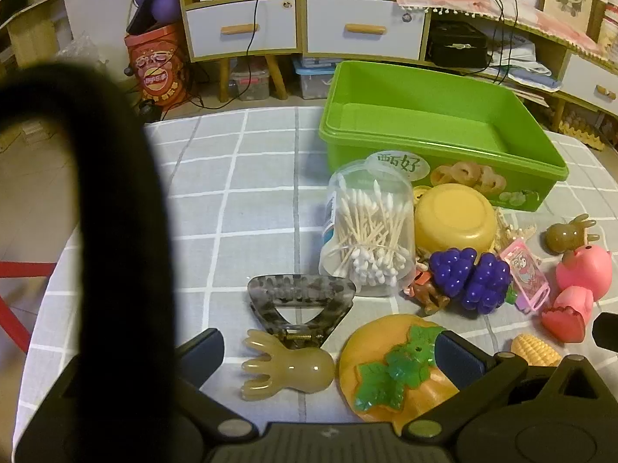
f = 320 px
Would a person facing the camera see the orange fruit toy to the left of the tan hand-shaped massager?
yes
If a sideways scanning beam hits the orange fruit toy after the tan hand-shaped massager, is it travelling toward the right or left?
right
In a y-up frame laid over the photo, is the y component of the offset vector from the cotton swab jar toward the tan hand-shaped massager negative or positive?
negative
